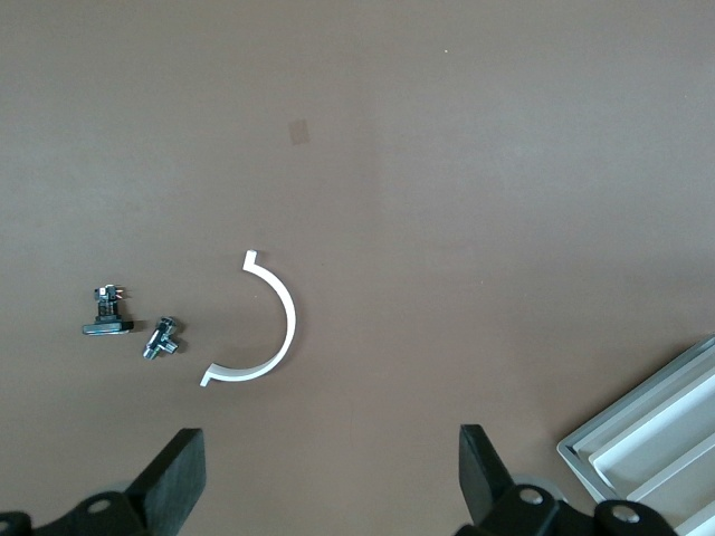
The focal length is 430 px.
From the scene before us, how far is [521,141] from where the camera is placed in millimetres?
564

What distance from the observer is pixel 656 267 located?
0.59 meters

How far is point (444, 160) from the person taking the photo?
565 mm

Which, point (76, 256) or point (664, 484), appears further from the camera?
point (76, 256)

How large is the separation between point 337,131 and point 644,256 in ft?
1.47

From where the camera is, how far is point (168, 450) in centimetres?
13.2

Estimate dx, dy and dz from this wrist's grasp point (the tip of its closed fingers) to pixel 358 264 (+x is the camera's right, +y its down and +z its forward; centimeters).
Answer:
(0.6, -7.4, 41.5)

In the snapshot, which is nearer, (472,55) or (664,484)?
(664,484)

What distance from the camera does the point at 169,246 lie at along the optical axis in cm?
57.0

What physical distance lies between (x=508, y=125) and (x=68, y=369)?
675 millimetres

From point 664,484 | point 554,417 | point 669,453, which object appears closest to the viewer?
point 664,484

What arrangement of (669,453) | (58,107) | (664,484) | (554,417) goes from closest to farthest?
(664,484) < (669,453) < (58,107) < (554,417)

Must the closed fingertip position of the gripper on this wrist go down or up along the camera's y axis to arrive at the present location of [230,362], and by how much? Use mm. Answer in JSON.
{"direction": "down", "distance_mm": 60}

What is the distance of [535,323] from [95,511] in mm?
579

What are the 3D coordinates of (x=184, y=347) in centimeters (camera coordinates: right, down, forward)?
(-23.9, 10.2, 58.6)

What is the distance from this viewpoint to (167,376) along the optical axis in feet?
1.94

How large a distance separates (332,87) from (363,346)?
342 millimetres

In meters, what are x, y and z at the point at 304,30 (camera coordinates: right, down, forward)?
(-0.071, -0.305, 0.542)

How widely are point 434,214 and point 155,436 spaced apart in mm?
490

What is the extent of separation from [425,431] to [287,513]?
0.758 feet

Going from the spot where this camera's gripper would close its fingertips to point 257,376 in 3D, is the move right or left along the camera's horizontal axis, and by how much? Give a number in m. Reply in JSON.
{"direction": "left", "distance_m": 0.132}

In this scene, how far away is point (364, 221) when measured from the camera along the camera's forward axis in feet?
1.88

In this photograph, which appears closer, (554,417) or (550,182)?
(550,182)

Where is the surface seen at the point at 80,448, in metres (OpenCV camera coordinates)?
(-0.392, 0.246, 0.600)

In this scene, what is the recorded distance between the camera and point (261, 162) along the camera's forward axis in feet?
1.84

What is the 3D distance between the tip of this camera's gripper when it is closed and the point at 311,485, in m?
0.52

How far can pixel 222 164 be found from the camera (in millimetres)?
559
